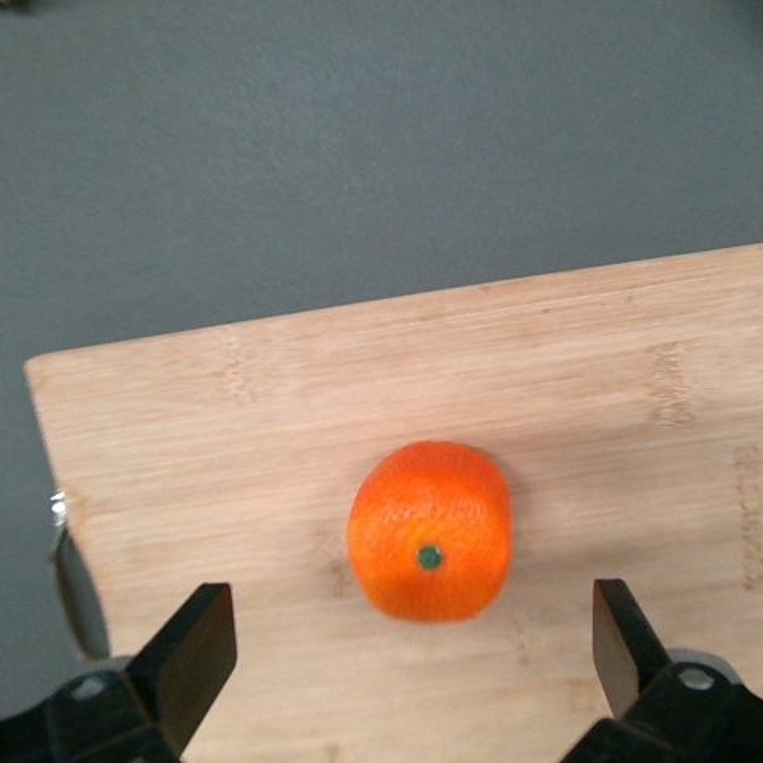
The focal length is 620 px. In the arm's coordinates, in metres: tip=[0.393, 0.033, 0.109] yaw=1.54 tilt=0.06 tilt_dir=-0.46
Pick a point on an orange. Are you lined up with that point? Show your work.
Orange: pixel (428, 533)
Where the gripper would land: (429, 541)
Error right in the image: about 0.000 m
Error up in the image: about 0.003 m
Image right, in the arm's axes = (cos(yaw), sin(yaw)) = (cos(1.54), sin(1.54)) = (0.031, 1.000)
Image up, in the arm's axes = (-sin(yaw), cos(yaw)) = (-1.000, 0.031)
Move = error right * image right + error up * image up = 0.000 * (0.031, 1.000) + 0.003 * (-1.000, 0.031) = (-0.003, 0.000) m
New position = tip + move = (0.393, 0.033) + (-0.003, 0.000) = (0.390, 0.033) m
Length of the move = sqrt((-0.003)^2 + 0.000^2) = 0.003 m
Lined up (within 0.02 m)? 0.003 < 0.02, so yes
